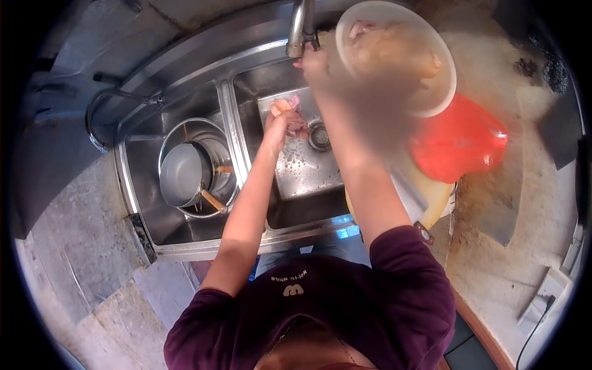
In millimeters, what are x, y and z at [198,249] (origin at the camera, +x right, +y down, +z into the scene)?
(-342, 221, 541)

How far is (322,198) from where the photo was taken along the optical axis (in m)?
0.780

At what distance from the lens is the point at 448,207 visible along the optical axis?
0.468 m

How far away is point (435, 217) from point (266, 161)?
0.508 meters

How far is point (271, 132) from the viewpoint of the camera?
388 mm

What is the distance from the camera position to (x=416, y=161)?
1.324ft

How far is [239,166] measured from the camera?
48.0 centimetres

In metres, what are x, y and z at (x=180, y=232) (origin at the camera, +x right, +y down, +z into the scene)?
(-0.556, 0.228, 0.728)

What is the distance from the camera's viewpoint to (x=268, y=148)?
39.0 cm

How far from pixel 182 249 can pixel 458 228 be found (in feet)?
3.132

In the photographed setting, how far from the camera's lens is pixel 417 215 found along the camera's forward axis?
45.5 centimetres

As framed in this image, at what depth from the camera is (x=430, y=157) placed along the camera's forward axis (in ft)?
1.259

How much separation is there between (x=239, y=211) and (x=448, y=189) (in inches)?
22.66

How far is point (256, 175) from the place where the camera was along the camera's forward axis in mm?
377

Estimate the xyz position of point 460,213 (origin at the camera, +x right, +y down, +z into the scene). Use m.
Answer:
(0.520, 0.099, 0.450)

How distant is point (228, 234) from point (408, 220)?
0.303m
